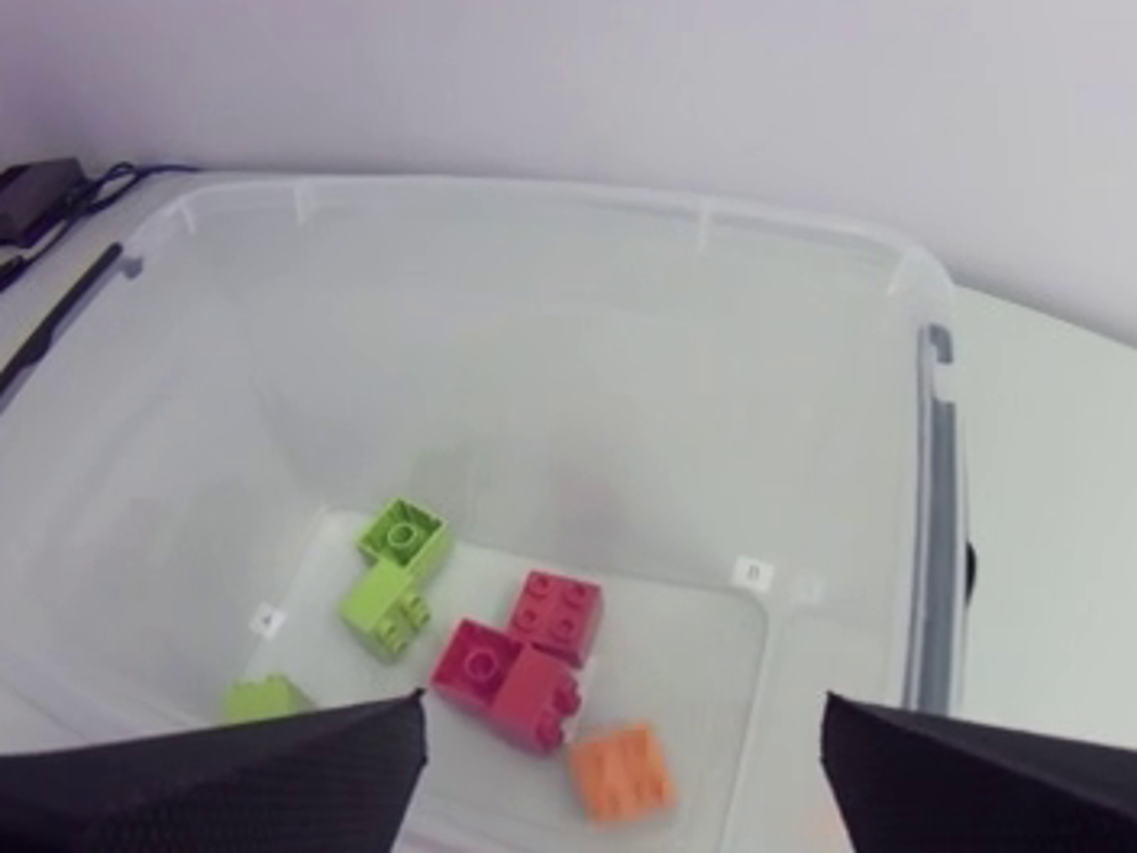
To tow the green brick at x=408, y=534 farther from the orange brick at x=615, y=760, which way should the robot drag it, right or left? left
If a person looks straight into the lens, is the orange brick at x=615, y=760 on their right side relative to the green brick at x=408, y=534? no
